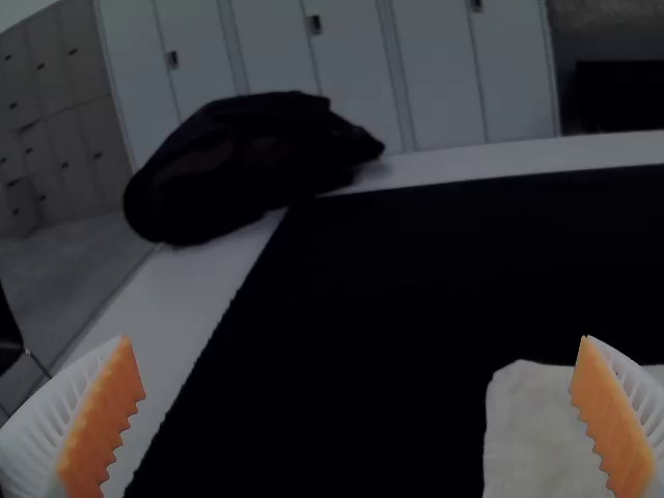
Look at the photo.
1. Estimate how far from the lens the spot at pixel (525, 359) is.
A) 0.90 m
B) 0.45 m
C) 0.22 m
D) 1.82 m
B)
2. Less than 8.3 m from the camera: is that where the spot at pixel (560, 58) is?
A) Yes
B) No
A)
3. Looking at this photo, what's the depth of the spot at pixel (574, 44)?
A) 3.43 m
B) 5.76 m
A)
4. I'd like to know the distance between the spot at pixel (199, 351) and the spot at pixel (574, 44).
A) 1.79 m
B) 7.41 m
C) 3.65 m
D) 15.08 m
C)
